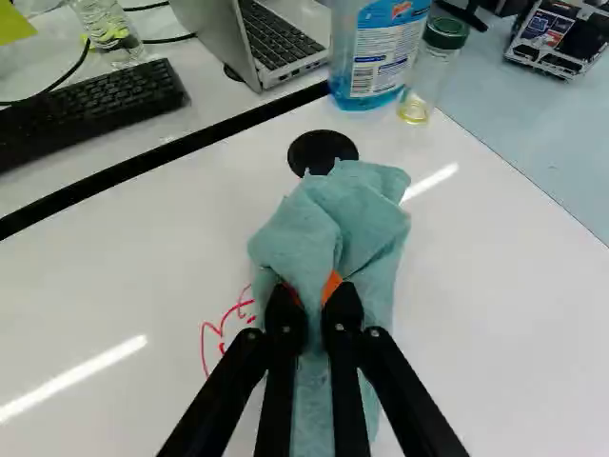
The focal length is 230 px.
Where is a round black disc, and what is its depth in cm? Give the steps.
Location: (323, 149)
Edge pixels: (288, 156), (356, 148)
Span in pixels = √((356 − 288)² + (156 − 148)²) = 68 px
True span ≈ 8.8 cm
Distance = focal length × true span / span in pixels = 230 × 8.8 / 68 = 29.8 cm
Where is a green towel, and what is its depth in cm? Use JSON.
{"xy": [333, 219], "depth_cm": 16.9}
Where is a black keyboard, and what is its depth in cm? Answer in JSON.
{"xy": [90, 109], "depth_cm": 28.6}
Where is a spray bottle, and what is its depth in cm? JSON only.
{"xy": [376, 56], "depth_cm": 26.3}
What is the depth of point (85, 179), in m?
0.272
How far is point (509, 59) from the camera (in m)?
1.678
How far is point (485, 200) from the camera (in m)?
0.262
